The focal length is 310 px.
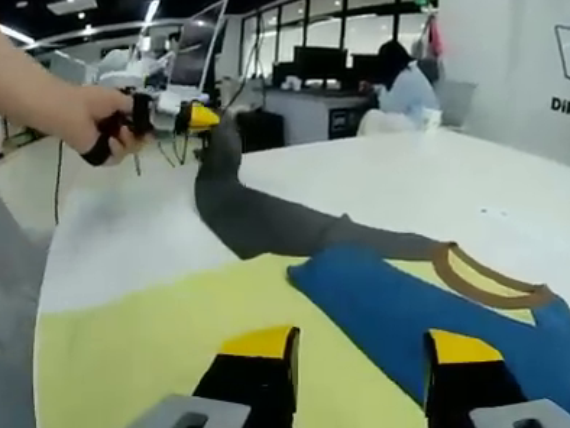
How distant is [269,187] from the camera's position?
1.642 feet

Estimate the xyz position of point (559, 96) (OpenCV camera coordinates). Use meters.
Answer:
(2.064, -0.907, 1.520)

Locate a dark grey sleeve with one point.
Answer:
(265, 220)

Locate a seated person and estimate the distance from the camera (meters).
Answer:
(407,90), 1.849 meters

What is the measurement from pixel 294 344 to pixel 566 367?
21.9 cm

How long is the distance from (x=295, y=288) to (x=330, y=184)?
0.871 ft

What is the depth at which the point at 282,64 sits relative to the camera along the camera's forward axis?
2.693m

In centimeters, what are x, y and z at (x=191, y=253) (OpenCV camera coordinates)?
(-10.6, 4.5, 33.4)

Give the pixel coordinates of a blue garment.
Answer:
(453, 328)

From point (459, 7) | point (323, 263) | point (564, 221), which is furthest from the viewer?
point (459, 7)

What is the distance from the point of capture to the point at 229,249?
0.341 m

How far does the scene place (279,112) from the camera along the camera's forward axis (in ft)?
8.567

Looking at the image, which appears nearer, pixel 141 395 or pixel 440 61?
pixel 141 395

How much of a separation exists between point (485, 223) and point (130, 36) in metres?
7.436

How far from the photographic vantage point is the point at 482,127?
6.718 feet

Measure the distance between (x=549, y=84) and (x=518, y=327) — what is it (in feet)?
8.314

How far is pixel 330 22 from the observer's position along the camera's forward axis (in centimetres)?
413.6

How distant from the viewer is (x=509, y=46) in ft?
5.314

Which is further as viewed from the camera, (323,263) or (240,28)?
(240,28)

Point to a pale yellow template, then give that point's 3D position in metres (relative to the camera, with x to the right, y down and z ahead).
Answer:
(135, 365), at (-0.121, 0.115, 0.196)

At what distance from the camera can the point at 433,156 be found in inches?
25.72
